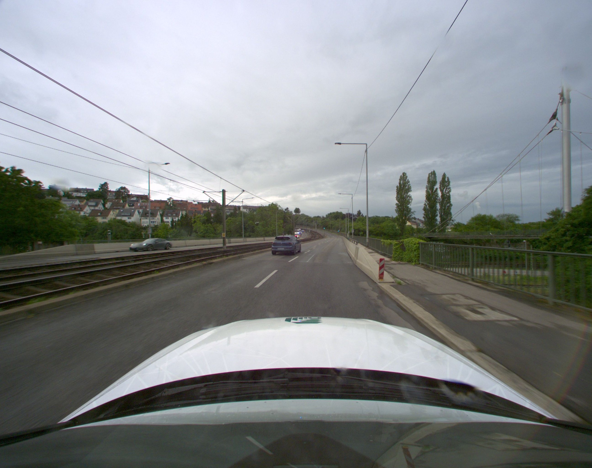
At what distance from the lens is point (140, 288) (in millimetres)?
6021

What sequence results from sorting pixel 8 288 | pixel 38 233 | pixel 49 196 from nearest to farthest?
pixel 8 288
pixel 38 233
pixel 49 196

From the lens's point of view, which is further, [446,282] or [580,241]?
[580,241]

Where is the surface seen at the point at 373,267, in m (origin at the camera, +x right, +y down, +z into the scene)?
(2.45, 1.15, 7.44)

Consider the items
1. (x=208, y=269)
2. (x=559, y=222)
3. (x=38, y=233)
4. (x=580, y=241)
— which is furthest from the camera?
(x=38, y=233)

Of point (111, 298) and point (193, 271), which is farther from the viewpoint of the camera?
point (193, 271)

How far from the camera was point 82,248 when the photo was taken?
19.4 meters

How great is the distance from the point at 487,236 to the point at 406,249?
76.0 m

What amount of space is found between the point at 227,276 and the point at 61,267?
29.7ft

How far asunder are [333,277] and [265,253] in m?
10.1

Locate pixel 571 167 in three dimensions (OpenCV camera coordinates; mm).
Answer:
(58616, -13782, 47795)

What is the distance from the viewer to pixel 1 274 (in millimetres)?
8535

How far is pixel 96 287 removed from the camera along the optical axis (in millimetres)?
6452

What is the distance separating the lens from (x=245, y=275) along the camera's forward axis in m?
7.94

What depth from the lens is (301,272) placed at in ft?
29.0

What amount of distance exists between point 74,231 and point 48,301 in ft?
83.8

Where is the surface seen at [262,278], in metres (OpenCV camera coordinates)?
(-1.28, 1.54, 7.61)

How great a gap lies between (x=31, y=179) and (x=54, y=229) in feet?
17.9

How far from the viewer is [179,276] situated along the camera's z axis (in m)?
7.67

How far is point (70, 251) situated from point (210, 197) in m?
12.0

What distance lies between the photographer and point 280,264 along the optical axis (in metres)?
11.2

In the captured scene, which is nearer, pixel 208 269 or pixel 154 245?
pixel 208 269

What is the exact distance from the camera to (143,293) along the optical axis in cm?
561
